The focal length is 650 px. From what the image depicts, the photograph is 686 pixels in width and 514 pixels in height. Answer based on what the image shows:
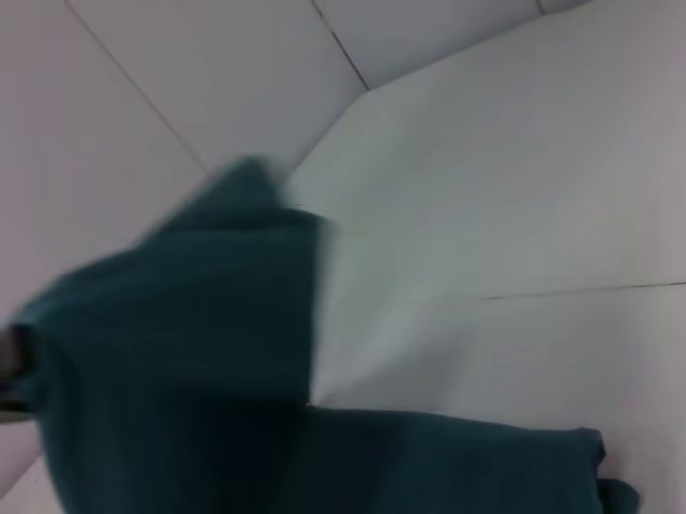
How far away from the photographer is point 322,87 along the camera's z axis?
1.213 m

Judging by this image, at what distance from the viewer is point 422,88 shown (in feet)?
3.481

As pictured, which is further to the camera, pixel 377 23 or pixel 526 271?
pixel 377 23

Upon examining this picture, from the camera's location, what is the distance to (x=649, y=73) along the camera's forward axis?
64.7cm

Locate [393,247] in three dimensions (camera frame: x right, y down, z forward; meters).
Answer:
(0.047, -0.012, 0.683)

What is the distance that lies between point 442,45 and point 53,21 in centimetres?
60.2

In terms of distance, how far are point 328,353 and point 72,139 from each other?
0.532 m

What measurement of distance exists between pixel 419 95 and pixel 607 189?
0.556 metres

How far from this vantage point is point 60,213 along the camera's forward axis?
2.892ft

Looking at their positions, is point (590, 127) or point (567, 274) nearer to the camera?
point (567, 274)

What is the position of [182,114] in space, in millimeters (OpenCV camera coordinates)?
(-259, -227, 1016)

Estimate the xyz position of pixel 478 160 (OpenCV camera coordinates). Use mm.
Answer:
(145, -111, 726)

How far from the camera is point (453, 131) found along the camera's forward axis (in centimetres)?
83.6

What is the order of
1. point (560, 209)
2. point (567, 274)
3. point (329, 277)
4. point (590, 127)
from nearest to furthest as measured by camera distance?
point (567, 274), point (560, 209), point (590, 127), point (329, 277)

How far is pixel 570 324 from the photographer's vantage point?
1.441 ft

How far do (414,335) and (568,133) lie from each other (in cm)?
27.3

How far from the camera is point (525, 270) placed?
0.516 m

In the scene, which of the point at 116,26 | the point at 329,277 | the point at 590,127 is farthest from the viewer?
the point at 116,26

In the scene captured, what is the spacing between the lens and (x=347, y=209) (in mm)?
851

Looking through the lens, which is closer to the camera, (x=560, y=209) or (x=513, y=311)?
(x=513, y=311)

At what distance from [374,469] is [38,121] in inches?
27.74

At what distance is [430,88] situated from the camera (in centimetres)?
103.7

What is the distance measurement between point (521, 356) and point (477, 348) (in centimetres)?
4.1
